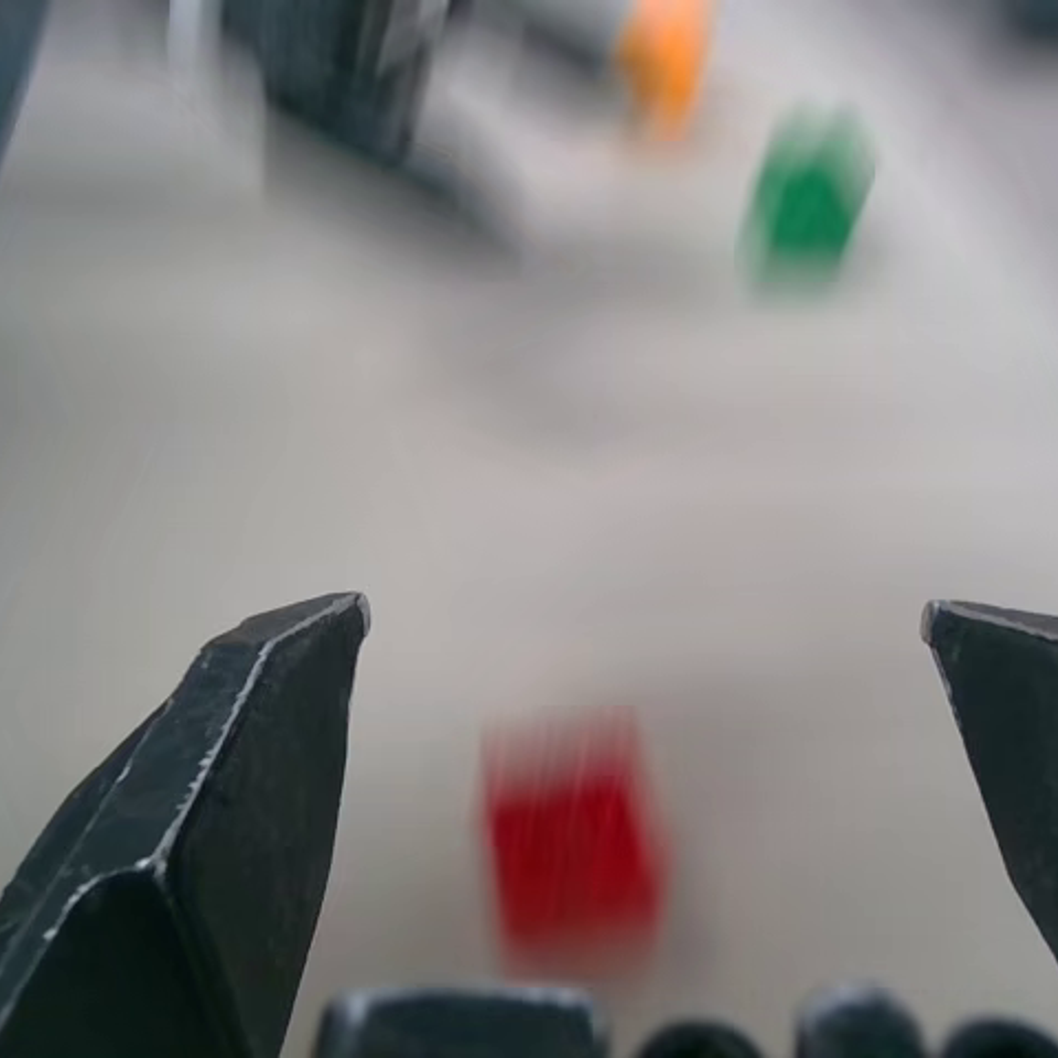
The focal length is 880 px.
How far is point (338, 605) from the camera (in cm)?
9.7
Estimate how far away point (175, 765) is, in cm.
6.2
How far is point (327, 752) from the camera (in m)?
0.085
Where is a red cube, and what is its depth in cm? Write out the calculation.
Location: (576, 849)
Endpoints: (491, 848), (653, 826)
Span in the image = √((653 − 491)² + (848 − 826)²) = 163 px
Physical span ≈ 2.8 cm
Depth = focal length × physical span ÷ span in the image = 880 × 2.8 ÷ 163 = 15.1 cm
